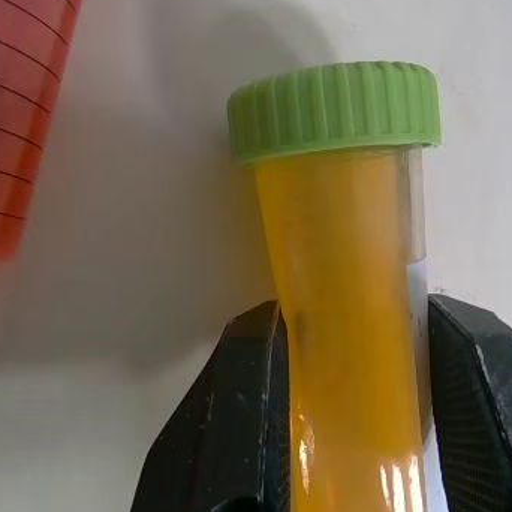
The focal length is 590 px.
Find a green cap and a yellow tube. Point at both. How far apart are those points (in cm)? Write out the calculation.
Green cap: at (340, 107), depth ≈ 8.3 cm
Yellow tube: at (334, 205), depth ≈ 8.7 cm
Gap in the image plane ≈ 1.4 cm
Depth gap = 8.7 - 8.3 = 0.4 cm
Total distance = sqrt(gap in the image plane^2 + depth gap^2) = sqrt(1.4^2 + 0.4^2) = 1.5 cm
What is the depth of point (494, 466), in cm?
6.5
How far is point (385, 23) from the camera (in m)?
0.109
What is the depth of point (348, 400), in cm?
9.2
